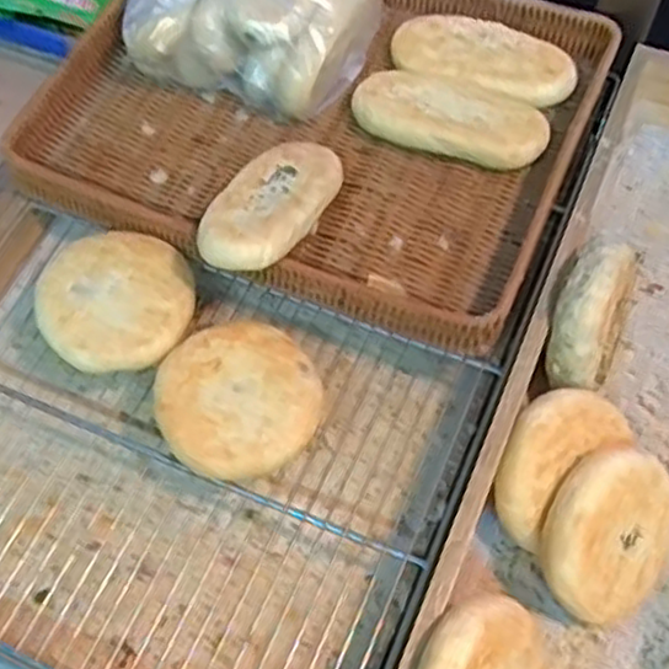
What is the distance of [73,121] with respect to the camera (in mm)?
724

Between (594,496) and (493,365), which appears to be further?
(493,365)

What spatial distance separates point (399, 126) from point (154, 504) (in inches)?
13.55

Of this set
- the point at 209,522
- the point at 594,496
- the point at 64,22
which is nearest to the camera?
the point at 594,496

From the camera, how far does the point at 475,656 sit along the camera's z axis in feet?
1.51

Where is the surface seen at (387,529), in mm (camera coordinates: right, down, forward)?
(37, 136, 588)

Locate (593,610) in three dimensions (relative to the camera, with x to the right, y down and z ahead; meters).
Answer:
(0.162, 0.173, 0.525)

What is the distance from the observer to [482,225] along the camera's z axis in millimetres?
656

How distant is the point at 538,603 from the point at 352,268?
0.27 m

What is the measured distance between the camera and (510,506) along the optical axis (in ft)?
1.75

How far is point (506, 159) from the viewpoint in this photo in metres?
0.66

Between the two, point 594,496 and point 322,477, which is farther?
point 322,477

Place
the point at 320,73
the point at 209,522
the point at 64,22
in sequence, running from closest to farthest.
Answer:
the point at 209,522 < the point at 320,73 < the point at 64,22

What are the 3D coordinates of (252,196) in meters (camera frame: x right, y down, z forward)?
(-0.058, -0.097, 0.607)

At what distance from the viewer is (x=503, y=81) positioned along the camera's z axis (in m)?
0.69

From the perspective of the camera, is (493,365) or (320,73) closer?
(493,365)

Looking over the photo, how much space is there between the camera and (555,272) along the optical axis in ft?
1.97

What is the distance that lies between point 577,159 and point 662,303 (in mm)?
134

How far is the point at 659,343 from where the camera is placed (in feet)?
2.19

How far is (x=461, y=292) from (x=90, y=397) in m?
0.29

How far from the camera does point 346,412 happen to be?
2.078ft

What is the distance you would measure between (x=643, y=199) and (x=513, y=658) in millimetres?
419

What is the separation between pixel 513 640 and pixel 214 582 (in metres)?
0.21
